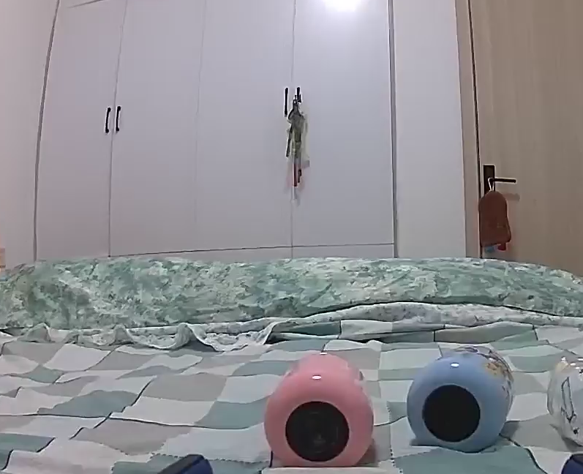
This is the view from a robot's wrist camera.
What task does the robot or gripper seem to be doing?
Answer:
Handling cup-like objects
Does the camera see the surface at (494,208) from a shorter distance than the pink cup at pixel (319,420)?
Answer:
no
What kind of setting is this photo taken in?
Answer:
It looks like a bedroom, seen from just above a bed.
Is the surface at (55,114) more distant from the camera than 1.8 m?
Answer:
yes
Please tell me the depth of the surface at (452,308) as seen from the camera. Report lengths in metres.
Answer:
1.02
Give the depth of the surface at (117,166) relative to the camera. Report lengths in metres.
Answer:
2.46
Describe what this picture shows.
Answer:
Rounded pink and blue cup-like objects with dark circular ends lie on a checkered bedspread, with a rolled green patterned cover, white cabinets and a wooden door behind them.
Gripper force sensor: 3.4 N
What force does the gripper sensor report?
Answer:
3.4 N
